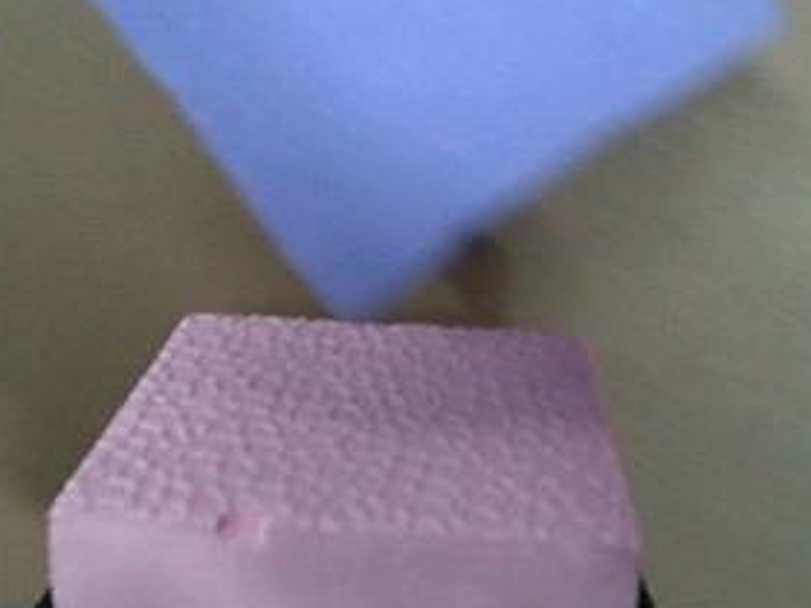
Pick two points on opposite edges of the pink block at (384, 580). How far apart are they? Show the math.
Physical size ≈ 5.9 cm
Edges: (53, 580), (635, 580)
Size in pixels = 635 - 53 = 582 px
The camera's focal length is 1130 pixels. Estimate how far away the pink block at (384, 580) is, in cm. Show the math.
Depth = focal length · physical size / size in pixels = 1130 · 5.9 / 582 = 11.5 cm
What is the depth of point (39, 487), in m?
0.195
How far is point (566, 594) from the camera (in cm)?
11.0
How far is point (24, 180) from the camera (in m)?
0.184
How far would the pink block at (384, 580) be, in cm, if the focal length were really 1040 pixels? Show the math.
Depth = focal length · physical size / size in pixels = 1040 · 5.9 / 582 = 10.5 cm
